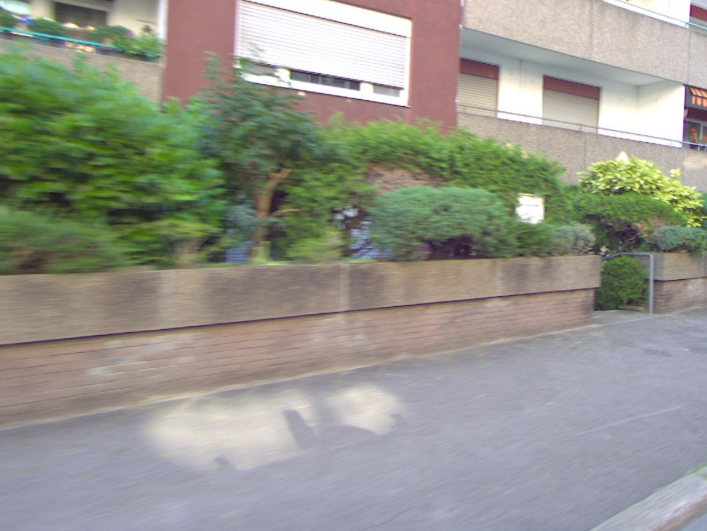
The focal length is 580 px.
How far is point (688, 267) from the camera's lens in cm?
880

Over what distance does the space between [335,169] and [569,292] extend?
11.4 ft

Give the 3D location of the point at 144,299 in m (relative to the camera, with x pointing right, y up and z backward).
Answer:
(-1.44, -0.22, -4.29)

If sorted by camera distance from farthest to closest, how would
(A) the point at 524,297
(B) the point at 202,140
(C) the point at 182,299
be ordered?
(A) the point at 524,297, (B) the point at 202,140, (C) the point at 182,299

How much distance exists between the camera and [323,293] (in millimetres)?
5111

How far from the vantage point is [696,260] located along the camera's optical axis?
29.2 ft

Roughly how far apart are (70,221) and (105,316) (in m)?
0.88

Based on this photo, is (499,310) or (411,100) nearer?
(499,310)

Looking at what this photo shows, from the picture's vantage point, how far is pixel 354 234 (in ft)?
20.8

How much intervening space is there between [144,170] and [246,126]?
1.05 m

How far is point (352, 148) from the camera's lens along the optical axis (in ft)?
19.3

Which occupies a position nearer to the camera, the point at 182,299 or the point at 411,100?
the point at 182,299

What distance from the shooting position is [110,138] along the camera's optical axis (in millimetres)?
4352

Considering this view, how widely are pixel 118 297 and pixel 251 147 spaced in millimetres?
1767

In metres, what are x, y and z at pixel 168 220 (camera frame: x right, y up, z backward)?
(-1.35, 0.32, -4.48)

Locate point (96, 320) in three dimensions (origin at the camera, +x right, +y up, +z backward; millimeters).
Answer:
(-1694, -340, -4146)

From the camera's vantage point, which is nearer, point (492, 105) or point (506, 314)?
point (506, 314)

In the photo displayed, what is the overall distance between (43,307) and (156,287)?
26.8 inches

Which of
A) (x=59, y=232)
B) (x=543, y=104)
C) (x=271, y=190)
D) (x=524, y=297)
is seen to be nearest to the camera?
(x=59, y=232)

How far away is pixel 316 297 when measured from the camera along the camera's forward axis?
16.6ft

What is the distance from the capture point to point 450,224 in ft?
18.0

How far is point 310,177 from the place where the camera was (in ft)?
18.6

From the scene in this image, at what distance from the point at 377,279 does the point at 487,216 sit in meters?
1.31
